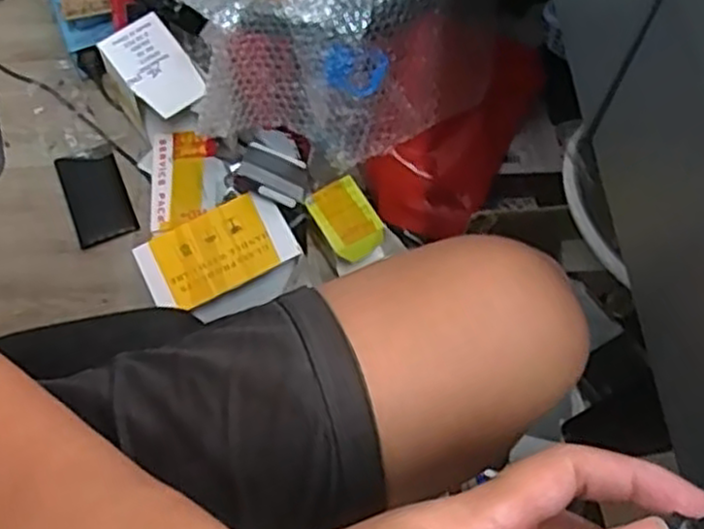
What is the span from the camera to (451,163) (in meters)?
0.997

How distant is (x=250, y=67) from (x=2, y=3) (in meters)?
0.712

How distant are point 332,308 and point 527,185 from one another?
2.127 ft

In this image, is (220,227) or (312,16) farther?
(220,227)

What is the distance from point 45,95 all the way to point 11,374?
94.4 centimetres

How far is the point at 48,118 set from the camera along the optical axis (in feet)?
3.776

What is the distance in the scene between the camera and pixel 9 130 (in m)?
1.124

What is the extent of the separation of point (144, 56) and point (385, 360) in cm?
74.3

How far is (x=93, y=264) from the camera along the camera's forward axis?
3.496 feet

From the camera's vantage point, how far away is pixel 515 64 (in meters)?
0.912

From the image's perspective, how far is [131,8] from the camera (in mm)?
1075

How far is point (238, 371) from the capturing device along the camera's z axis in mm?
412

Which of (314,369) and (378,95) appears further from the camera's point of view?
(378,95)

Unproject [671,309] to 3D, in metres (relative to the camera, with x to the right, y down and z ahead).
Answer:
(0.189, 0.026, 0.450)

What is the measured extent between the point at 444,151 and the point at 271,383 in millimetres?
640

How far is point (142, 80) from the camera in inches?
38.78

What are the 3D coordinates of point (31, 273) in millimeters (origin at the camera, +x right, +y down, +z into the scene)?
(-472, 13, 1066)

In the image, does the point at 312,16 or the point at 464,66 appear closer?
the point at 312,16

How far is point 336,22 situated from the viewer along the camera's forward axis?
0.785 metres

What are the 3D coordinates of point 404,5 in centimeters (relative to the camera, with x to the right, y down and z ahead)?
(5.7, -27.9, 79.2)

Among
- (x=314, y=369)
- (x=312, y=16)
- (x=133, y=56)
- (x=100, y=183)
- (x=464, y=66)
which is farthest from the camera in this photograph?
(x=100, y=183)

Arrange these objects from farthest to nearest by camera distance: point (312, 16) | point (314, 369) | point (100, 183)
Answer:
point (100, 183)
point (312, 16)
point (314, 369)

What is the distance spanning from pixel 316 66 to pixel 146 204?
39.2cm
